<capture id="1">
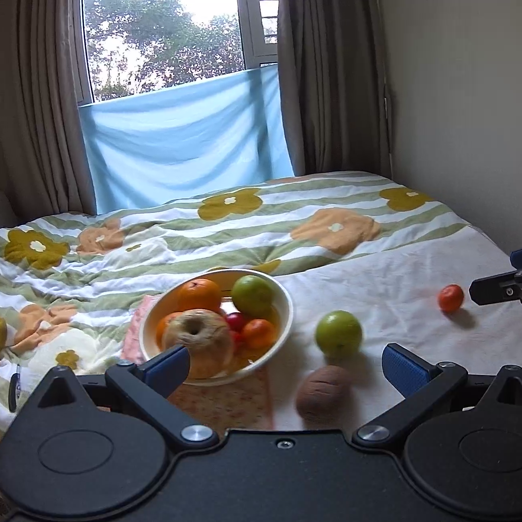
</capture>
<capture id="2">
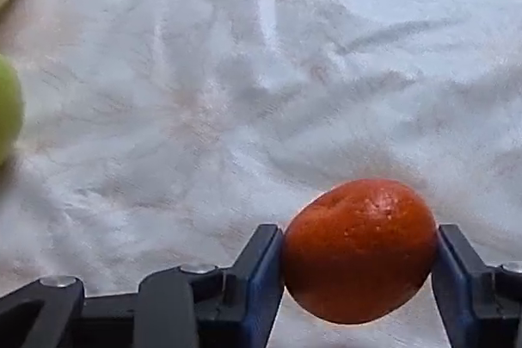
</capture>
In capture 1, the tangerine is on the right.
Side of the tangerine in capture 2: right.
